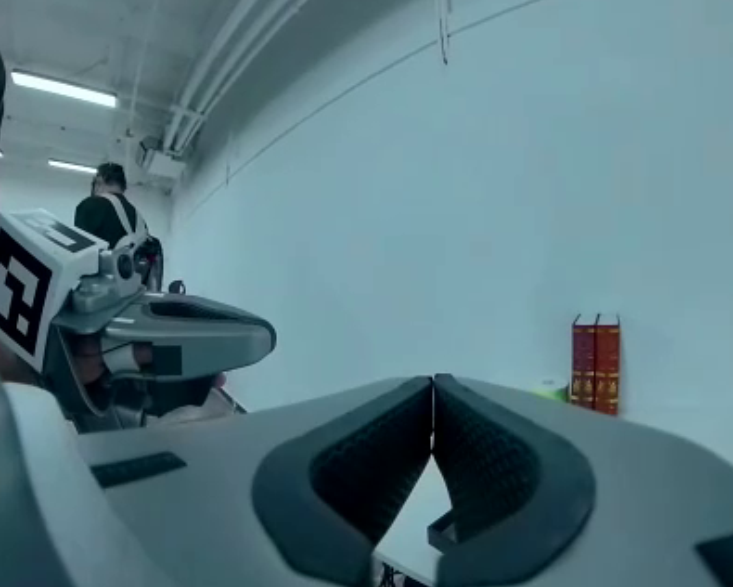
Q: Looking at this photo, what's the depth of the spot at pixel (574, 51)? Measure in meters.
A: 0.491m
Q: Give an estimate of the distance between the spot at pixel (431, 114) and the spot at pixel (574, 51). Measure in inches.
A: 21.9in
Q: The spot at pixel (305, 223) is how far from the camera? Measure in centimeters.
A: 150.2cm
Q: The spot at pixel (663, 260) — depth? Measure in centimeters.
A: 44.0cm
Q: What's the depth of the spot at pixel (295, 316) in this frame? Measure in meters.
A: 1.611m
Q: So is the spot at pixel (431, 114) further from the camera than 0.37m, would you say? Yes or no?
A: Yes
